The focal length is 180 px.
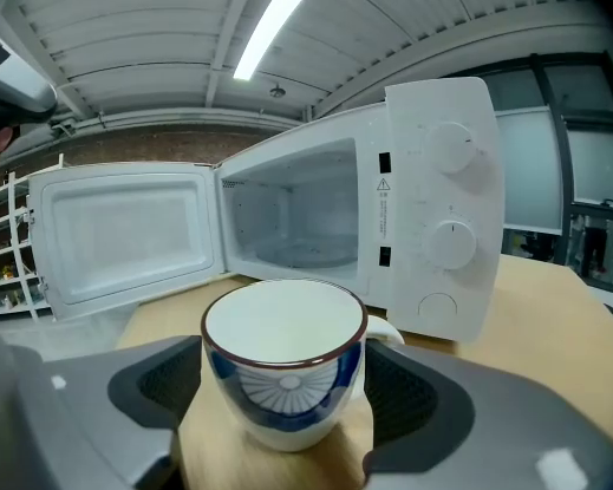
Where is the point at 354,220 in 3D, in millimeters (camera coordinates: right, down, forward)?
(131, -67, 483)

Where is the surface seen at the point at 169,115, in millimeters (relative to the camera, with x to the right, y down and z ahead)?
(-1886, -1929, 1822)

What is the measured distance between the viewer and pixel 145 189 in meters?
0.236

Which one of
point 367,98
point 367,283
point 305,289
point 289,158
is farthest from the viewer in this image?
point 367,98

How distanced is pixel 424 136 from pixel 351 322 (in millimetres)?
163

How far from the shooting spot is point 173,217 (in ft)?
0.929

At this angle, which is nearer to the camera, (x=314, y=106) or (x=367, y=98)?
(x=367, y=98)

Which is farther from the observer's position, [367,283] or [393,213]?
[367,283]

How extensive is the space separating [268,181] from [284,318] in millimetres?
436

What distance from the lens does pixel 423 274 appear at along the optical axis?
0.152 metres

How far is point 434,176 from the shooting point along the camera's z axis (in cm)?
13.4

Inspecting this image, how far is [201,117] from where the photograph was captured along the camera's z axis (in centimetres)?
212.9

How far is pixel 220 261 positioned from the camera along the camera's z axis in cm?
35.9

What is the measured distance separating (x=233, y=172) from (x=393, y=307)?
341mm

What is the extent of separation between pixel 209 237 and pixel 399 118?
1.193 ft

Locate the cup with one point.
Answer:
(286, 385)

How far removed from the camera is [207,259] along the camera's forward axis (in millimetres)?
336

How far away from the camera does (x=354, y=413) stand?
0.307 feet
